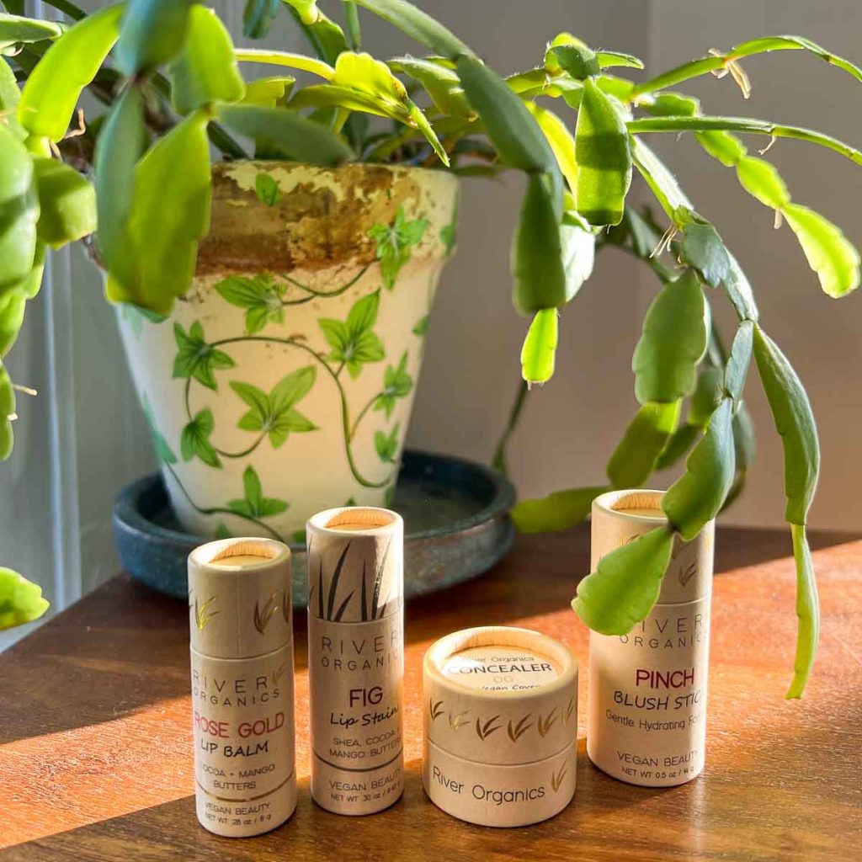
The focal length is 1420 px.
Prompt: Give me the width of the ceramic flower pot, please. (in cm)
Response: 13.2 cm

Prompt: Please, the length of the green leaf @ (118, 182), in cm?
Response: 4.2 cm

Prompt: Please give distance of the green leaf @ (118, 182) from the ceramic flower pot @ (295, 343). (in cm)
Response: 15.1 cm

Prompt: Identify the one closer to the camera: the ceramic flower pot or the green leaf @ (118, 182).
Response: the green leaf

